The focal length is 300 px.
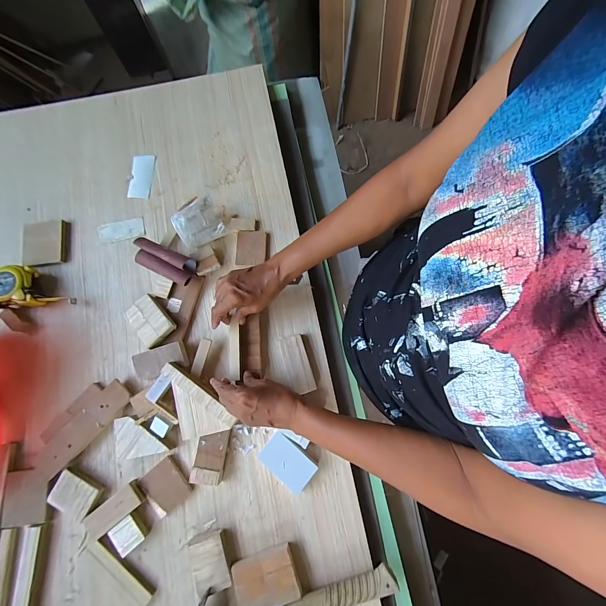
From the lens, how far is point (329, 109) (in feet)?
4.49

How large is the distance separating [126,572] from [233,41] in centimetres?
153.1

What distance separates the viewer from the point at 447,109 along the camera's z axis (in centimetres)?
143.5

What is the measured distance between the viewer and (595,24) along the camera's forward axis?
15.1 centimetres

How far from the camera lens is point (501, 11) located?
4.212ft

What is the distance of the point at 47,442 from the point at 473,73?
7.056 ft

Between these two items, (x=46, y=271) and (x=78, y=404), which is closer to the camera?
(x=78, y=404)

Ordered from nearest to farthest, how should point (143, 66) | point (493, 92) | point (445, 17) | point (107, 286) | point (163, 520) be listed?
point (493, 92) → point (163, 520) → point (107, 286) → point (445, 17) → point (143, 66)

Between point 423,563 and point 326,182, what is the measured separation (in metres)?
0.70

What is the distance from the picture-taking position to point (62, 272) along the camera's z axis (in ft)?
1.70

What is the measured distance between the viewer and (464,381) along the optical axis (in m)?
0.19

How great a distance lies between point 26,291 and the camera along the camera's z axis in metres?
0.47

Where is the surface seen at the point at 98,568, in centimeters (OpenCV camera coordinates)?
(-28.4, 37.0, 41.3)

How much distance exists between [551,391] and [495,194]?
0.377 feet

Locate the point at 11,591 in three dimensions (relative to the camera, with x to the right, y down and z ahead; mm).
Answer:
(-400, 396, 408)

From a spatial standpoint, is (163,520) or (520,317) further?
(163,520)

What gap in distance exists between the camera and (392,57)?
4.304 feet

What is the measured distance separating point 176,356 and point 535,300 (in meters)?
0.45

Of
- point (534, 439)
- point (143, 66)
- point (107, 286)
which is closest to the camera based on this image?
point (534, 439)

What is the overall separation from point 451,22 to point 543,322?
1.60m

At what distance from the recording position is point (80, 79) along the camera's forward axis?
1.45m

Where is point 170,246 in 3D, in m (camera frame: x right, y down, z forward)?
(-0.233, -0.100, 0.523)

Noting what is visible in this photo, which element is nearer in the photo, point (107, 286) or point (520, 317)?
point (520, 317)
